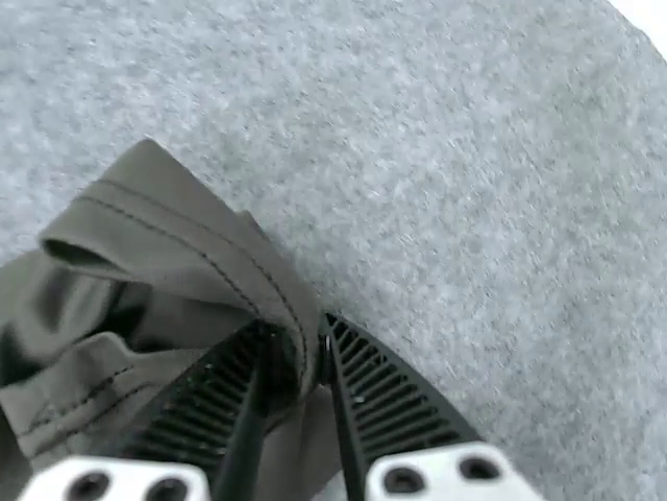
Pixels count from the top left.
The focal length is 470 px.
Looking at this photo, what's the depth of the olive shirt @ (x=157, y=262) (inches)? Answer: ~4.6 in
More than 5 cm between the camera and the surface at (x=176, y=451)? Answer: Yes
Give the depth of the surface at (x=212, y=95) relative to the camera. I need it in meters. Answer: ~0.236 m
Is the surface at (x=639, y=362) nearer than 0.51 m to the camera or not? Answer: Yes
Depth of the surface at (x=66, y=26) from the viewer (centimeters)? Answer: ~23.7 cm
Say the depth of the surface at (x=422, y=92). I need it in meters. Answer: ~0.260 m
